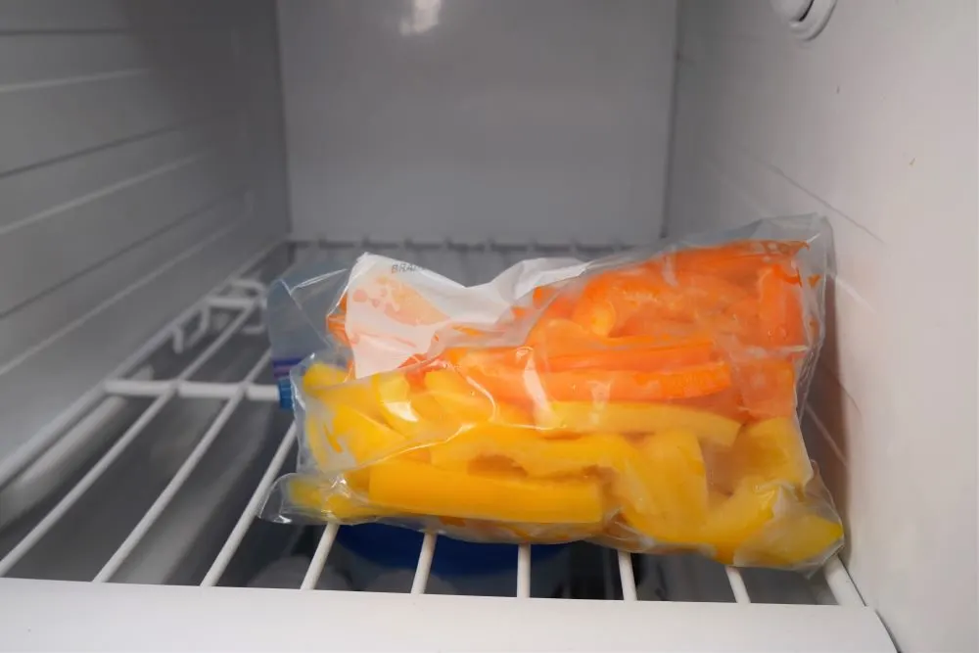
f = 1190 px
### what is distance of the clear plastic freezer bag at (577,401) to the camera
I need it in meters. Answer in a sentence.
From where the picture was taken, the clear plastic freezer bag at (577,401) is about 0.401 m away.

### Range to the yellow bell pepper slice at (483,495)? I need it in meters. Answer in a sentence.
Measured from the camera, the yellow bell pepper slice at (483,495) is 0.397 m away.

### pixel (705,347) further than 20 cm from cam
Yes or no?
Yes

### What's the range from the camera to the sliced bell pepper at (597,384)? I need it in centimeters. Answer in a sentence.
The camera sees the sliced bell pepper at (597,384) at a depth of 40.2 cm.

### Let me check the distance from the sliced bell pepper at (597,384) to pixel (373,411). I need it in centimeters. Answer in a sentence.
Taking depth into account, the sliced bell pepper at (597,384) and pixel (373,411) are 8.1 cm apart.

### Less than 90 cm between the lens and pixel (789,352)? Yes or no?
Yes

